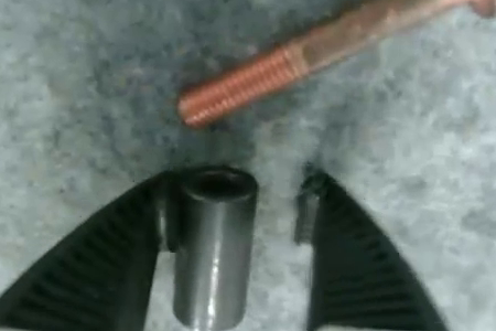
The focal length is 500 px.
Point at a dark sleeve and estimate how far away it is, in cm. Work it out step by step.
Position in the image: (211, 248)
Edges: (161, 244), (250, 253)
Apparent size = sqrt((250 - 161)**2 + (253 - 244)**2) = 89 px
Actual size ~ 2.0 cm
Depth = focal length * actual size / apparent size = 500 * 2.0 / 89 = 11.2 cm
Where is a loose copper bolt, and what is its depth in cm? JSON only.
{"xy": [347, 29], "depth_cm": 10.3}
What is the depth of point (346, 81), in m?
0.110
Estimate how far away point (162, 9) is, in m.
0.105
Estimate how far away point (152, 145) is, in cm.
11.4
